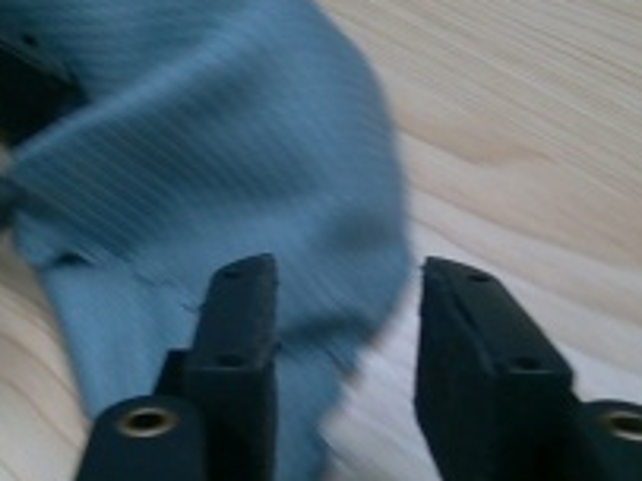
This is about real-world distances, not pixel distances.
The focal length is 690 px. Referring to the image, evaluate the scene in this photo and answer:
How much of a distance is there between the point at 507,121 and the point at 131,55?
0.305 ft

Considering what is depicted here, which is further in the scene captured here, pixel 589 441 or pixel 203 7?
pixel 203 7

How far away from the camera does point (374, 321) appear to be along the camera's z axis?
132mm

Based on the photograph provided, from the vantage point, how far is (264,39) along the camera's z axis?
0.479 ft

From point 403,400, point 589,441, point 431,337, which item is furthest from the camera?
point 403,400

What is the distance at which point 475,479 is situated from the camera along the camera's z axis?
0.247ft

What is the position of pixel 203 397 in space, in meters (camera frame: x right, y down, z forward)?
(-0.012, 0.017, 0.072)

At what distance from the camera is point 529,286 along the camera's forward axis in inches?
5.82

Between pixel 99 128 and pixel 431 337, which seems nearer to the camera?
pixel 431 337

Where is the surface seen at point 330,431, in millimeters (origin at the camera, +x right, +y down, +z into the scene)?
(2, 36, 128)

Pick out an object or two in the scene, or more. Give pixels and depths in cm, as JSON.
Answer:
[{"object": "cloth", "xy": [210, 106], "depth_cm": 14.3}]

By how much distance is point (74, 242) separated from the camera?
0.149 m

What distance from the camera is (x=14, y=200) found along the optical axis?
12.5 centimetres

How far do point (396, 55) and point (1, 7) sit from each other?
0.332 ft

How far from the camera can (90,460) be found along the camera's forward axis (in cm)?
6.2

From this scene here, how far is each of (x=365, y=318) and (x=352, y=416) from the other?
19 millimetres

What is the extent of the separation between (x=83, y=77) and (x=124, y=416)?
106 millimetres

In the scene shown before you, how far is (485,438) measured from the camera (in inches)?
2.89
